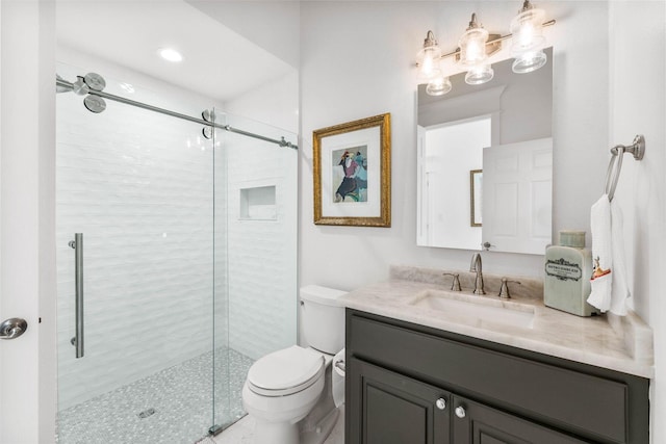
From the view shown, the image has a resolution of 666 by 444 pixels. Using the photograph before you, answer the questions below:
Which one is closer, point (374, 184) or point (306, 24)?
point (374, 184)

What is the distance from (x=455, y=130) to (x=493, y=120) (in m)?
0.17

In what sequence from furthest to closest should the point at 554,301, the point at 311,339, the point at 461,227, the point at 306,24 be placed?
1. the point at 306,24
2. the point at 311,339
3. the point at 461,227
4. the point at 554,301

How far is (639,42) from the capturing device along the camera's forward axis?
0.78 meters

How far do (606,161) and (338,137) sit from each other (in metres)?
1.32

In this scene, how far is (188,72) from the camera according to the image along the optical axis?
6.96 feet

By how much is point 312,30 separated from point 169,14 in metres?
0.92

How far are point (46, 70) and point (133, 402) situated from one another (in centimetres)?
182

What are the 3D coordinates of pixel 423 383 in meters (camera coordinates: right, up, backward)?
(0.32, -0.57, -1.02)

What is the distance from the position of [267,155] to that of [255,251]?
0.72 metres

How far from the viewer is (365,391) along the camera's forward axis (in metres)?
1.17

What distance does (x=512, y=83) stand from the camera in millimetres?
1318

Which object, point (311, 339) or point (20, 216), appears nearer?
point (20, 216)

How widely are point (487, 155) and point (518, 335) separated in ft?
2.80

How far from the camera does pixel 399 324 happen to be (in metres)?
1.08

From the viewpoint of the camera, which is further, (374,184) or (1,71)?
(374,184)

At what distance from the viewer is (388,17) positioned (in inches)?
65.9

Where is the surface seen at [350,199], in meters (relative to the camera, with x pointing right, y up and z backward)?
(0.11, 0.15, -1.85)

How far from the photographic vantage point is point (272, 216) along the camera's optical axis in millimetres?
2213

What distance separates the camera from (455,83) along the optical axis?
4.79 feet

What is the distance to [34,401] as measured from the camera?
91 centimetres

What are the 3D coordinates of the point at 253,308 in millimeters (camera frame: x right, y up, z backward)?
(-601, -652, -2189)

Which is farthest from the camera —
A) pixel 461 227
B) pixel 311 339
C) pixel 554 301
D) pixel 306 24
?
pixel 306 24
